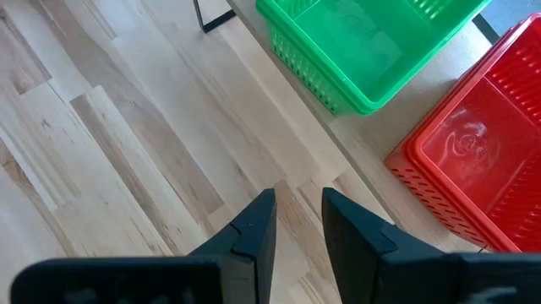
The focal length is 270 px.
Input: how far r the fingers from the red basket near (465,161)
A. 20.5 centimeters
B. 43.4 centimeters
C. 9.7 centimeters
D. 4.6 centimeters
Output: A
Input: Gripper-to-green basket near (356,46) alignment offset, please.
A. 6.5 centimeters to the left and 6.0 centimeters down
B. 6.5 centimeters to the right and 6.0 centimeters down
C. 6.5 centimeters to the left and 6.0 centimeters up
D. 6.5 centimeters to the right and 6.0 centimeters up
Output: D
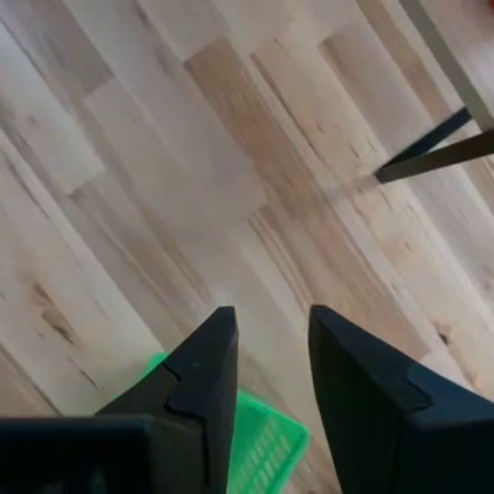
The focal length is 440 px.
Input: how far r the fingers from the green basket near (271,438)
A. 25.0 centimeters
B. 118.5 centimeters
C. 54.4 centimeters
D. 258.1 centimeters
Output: A
